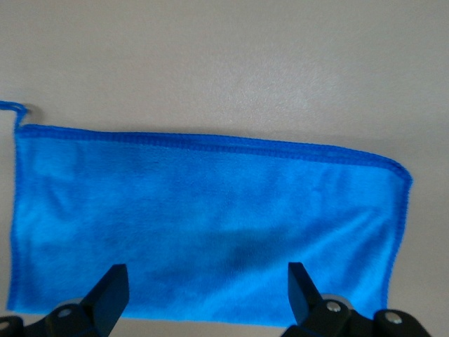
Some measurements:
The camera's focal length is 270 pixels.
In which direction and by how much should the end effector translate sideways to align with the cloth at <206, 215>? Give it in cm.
0.4 centimetres to the left, more or less.

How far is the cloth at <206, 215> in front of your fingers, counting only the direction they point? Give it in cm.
About 4.5 centimetres.

